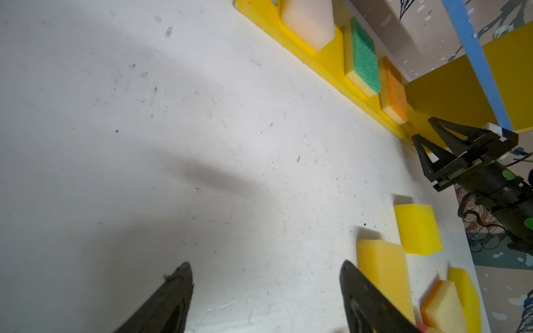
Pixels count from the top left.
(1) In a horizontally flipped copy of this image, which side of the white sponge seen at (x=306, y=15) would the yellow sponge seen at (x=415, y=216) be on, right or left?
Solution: left
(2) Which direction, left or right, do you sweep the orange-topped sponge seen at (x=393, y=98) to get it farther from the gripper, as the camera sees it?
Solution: right
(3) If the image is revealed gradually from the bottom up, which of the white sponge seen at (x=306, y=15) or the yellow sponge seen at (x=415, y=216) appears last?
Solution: the white sponge
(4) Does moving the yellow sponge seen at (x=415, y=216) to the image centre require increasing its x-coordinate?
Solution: no
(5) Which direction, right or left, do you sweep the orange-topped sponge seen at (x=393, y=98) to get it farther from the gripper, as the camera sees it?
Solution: right
